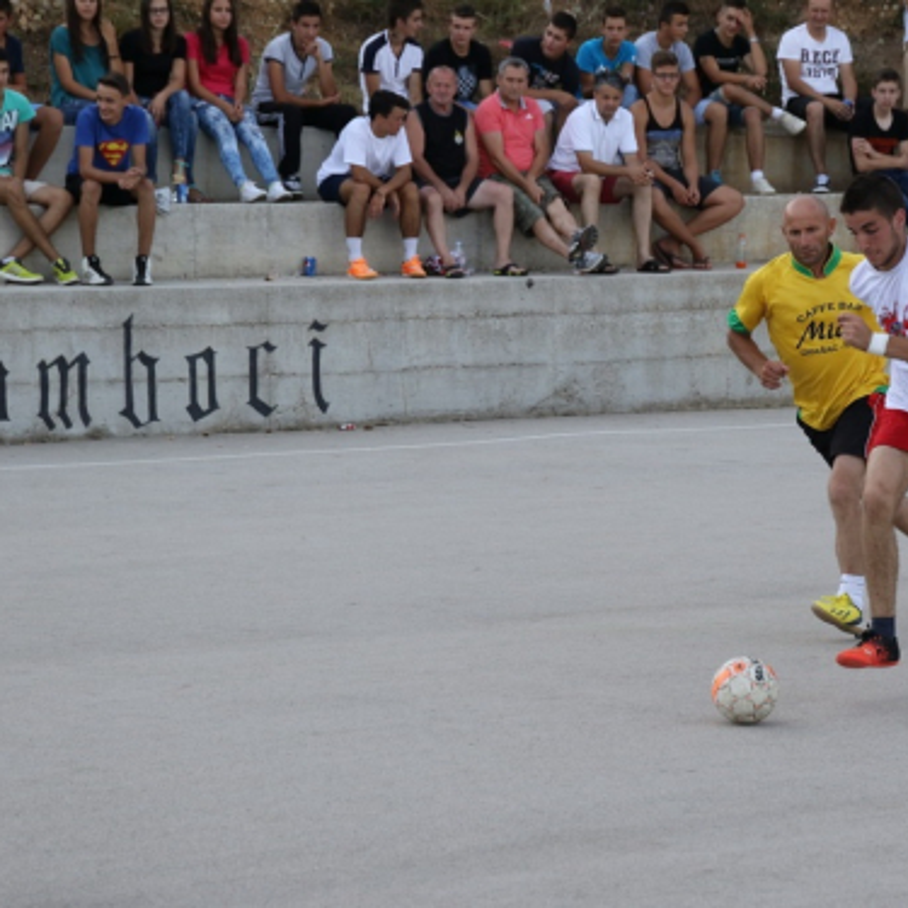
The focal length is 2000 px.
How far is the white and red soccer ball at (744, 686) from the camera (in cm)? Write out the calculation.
Opposite edges: (744, 656), (744, 724)
Actual span ≈ 23.9 cm
Apparent span = 724 - 656 = 68 px
Depth = focal length · actual span / apparent span = 2000 · 23.9 / 68 = 702.9 cm
